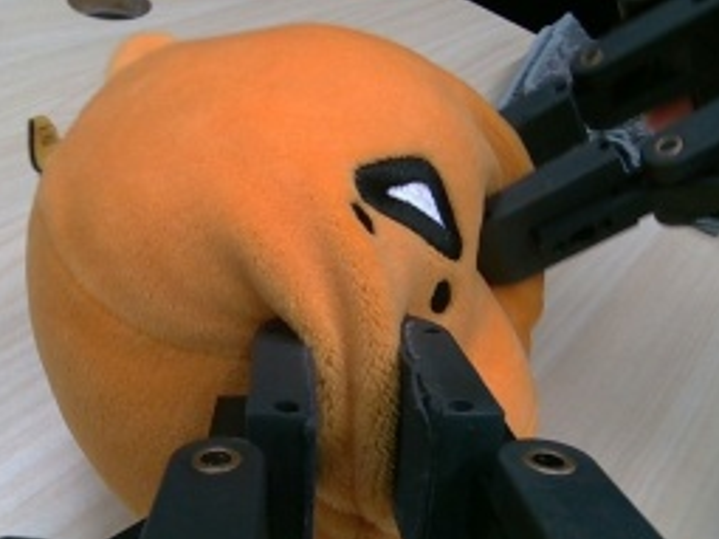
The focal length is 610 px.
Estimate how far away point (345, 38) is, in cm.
12.6
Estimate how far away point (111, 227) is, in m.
0.112
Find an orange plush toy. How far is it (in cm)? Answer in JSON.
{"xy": [277, 165], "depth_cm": 11.0}
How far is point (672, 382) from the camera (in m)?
0.249
